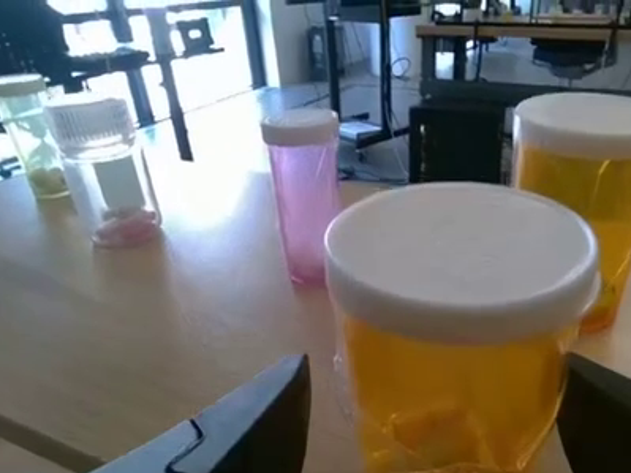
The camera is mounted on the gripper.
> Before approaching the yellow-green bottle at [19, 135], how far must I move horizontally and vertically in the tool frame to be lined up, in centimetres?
Left 20.6 cm, then up 3.7 cm
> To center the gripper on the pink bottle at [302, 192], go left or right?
Left
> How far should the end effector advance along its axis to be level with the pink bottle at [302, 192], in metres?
0.082 m
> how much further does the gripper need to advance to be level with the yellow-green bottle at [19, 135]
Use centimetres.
18.1 cm
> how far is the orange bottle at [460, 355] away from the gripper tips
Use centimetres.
3.4 cm
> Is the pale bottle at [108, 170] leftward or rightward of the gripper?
Left
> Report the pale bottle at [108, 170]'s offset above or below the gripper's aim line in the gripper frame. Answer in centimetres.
Up 2.6 cm
